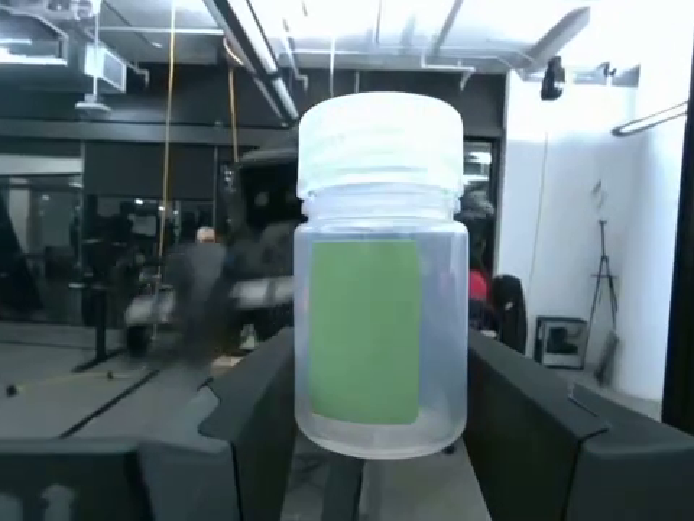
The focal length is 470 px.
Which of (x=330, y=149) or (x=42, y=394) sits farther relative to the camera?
(x=42, y=394)

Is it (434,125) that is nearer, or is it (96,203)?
(434,125)

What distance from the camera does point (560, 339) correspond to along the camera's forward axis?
446.0cm

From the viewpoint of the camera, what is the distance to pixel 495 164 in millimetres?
4502

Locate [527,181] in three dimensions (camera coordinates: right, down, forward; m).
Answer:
(1.645, -0.721, 4.354)

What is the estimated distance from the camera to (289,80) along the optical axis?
460.5 cm

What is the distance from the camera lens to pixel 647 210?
3985mm

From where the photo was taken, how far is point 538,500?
6.7 centimetres

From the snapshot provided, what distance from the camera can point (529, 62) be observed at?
423.5 cm

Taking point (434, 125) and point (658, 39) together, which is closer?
point (434, 125)

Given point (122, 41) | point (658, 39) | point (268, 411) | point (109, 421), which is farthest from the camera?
point (122, 41)

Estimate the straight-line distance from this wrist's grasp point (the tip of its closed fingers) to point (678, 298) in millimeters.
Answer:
515

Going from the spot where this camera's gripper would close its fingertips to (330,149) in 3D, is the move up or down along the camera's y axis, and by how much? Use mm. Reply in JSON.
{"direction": "up", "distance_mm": 41}

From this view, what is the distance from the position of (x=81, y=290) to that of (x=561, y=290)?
15.275ft

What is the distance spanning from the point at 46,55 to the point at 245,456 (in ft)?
15.568

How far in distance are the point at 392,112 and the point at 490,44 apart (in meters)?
4.531

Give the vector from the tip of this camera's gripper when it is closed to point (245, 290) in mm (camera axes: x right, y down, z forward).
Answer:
(-60, -4, 136)

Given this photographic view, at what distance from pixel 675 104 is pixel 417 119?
4546mm

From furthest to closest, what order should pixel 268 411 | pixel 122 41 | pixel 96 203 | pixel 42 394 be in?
pixel 96 203
pixel 122 41
pixel 42 394
pixel 268 411

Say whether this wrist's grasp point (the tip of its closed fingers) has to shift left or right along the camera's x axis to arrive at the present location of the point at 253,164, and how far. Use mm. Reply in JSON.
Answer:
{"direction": "left", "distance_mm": 61}

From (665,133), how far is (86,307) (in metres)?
5.490

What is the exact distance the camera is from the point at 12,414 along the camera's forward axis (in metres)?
3.085

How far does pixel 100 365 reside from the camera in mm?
4195

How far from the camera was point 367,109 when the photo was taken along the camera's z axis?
0.087 m

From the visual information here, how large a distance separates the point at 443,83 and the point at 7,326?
5.001 metres

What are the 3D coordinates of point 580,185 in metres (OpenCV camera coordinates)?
(2.114, -0.675, 4.320)

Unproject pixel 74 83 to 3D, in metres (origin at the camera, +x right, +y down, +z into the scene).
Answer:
(-2.693, -1.750, 4.495)
